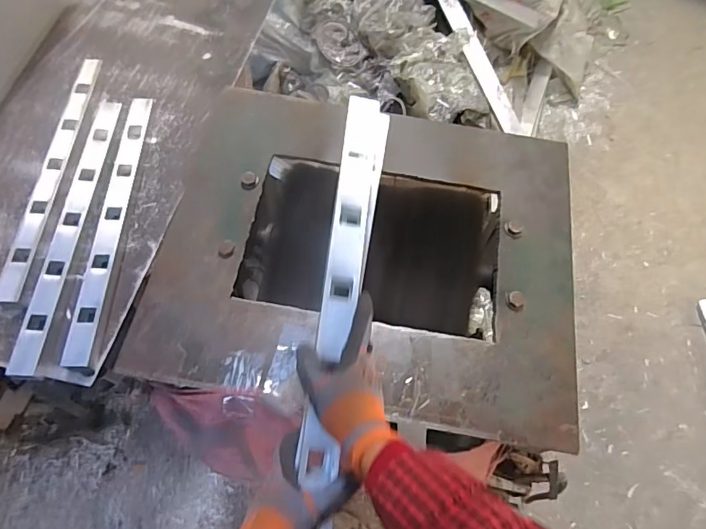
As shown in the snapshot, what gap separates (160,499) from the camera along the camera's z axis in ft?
3.90

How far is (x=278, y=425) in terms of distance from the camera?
0.61 meters

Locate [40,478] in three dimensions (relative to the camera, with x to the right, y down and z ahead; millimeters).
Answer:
(-758, 521, 1180)

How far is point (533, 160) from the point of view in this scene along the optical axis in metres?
0.77

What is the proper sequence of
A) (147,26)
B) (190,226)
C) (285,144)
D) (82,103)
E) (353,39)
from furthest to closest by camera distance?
1. (353,39)
2. (147,26)
3. (82,103)
4. (285,144)
5. (190,226)

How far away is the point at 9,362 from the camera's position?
28.82 inches

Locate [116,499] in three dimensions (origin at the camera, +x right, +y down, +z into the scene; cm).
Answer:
(-58.3, 57.9, 119.3)

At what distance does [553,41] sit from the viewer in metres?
1.67

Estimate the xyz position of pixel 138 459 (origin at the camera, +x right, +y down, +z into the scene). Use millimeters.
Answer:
(-546, 498, 1234)

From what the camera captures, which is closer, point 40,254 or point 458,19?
point 40,254

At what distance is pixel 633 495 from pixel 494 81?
123.8cm

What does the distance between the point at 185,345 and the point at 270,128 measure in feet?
1.18

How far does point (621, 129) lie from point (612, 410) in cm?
102.4

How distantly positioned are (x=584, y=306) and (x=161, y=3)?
4.549ft

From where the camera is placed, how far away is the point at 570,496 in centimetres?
122.1

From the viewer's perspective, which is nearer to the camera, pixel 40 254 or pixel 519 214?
pixel 519 214

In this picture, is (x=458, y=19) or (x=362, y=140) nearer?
(x=362, y=140)

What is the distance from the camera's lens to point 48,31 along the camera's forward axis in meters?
1.03

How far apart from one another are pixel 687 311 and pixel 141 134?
1.55 metres

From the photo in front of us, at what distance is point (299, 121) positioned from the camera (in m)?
0.78

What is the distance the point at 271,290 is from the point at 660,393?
1.24 metres

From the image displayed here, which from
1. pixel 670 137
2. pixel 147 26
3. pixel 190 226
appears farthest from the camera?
pixel 670 137

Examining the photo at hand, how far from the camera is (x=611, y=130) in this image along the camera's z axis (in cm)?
171.0
